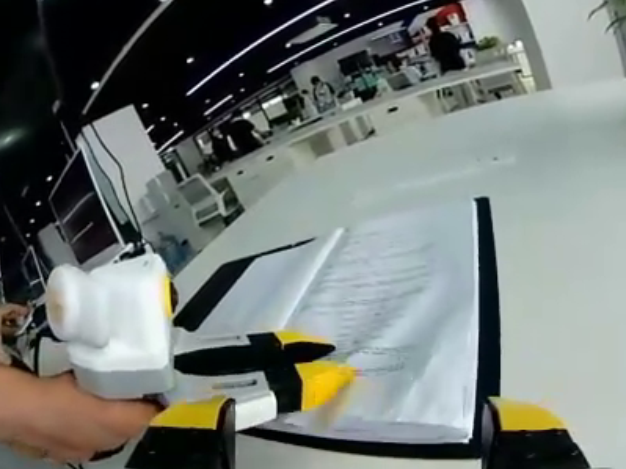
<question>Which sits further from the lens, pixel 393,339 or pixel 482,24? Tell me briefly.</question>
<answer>Between pixel 482,24 and pixel 393,339, the object deeper in the scene is pixel 482,24.</answer>
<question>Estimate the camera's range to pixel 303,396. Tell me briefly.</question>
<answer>The camera sees pixel 303,396 at a depth of 19.2 cm.</answer>
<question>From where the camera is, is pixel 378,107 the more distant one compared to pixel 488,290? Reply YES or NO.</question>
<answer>YES</answer>
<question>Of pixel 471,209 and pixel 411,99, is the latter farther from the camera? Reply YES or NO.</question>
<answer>YES</answer>
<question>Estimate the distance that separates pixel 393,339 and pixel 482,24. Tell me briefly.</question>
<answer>The actual distance between pixel 393,339 and pixel 482,24 is close to 705.4 cm.</answer>
